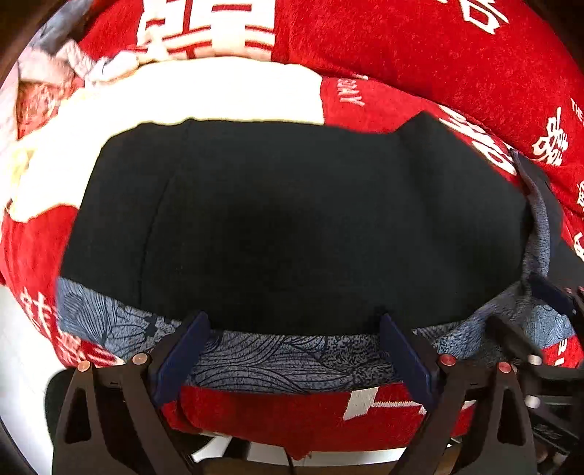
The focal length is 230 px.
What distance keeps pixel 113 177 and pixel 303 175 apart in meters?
0.142

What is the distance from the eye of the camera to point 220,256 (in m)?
0.114

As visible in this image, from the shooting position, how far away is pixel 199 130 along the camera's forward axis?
0.148 m

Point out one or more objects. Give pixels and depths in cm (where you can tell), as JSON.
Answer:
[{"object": "pants", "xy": [285, 219], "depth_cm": 12.6}, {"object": "red blanket", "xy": [420, 55]}]

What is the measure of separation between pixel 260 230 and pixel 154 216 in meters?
0.065

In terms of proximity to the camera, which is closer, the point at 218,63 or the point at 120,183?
the point at 120,183

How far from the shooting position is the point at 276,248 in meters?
0.119

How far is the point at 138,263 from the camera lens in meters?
0.106

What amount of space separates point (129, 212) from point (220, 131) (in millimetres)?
89

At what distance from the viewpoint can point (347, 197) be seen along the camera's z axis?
137 mm

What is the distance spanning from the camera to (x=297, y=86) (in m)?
0.263

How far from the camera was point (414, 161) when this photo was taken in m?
0.154

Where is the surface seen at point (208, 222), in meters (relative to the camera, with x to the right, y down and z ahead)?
(-0.047, -0.014, 0.120)

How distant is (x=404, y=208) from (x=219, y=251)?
0.119 metres

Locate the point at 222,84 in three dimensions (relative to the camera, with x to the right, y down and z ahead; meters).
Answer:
(-0.100, -0.231, 0.245)

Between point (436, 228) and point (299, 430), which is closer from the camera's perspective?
point (299, 430)

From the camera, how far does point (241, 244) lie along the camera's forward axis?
11.7 cm

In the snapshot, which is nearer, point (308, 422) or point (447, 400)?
point (447, 400)
